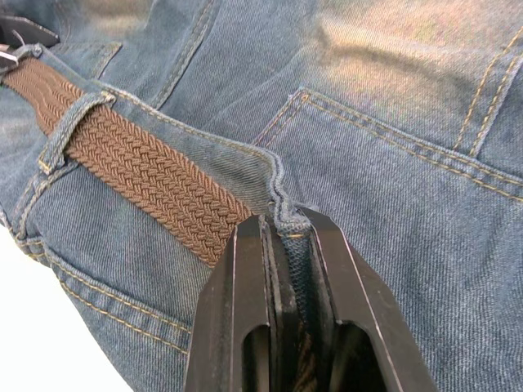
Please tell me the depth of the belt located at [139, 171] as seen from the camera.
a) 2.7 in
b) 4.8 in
b
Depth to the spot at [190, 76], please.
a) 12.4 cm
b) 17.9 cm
b
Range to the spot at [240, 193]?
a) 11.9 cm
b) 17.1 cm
a
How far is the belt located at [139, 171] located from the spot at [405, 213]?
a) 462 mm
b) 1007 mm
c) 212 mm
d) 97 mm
d
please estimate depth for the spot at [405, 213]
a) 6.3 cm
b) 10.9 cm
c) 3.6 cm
b
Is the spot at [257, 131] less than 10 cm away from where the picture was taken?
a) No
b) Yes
a
